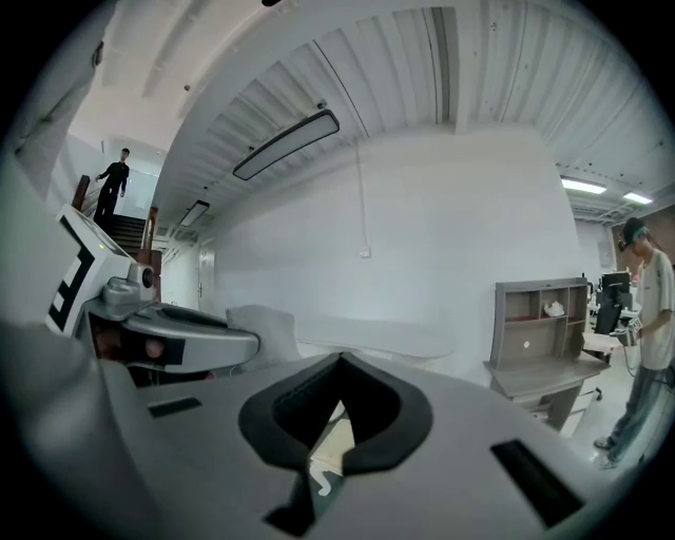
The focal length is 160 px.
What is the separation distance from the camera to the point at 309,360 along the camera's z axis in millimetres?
93

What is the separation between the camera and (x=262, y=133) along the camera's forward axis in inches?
48.19

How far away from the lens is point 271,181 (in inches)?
75.61

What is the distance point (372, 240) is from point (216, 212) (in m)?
3.100

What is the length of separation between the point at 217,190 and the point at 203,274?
5.882ft

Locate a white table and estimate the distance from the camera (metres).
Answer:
(369, 341), 0.841 metres

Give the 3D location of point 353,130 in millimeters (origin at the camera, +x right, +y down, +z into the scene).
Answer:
(133, -1472, 1307)

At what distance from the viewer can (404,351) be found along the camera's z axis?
2.232 feet

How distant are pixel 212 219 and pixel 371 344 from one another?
3678mm

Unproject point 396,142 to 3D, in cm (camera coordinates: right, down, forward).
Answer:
(53.8, -127.9, 125.5)

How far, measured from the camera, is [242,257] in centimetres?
207.3

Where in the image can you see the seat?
(328, 451)

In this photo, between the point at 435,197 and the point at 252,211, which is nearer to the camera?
the point at 435,197

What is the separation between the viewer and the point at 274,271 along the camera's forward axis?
1769 mm

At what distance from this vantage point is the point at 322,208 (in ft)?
5.064

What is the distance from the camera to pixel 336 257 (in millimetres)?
1446

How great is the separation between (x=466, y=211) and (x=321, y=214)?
1300 mm

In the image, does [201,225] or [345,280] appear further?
[201,225]

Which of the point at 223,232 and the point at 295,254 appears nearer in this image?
the point at 295,254
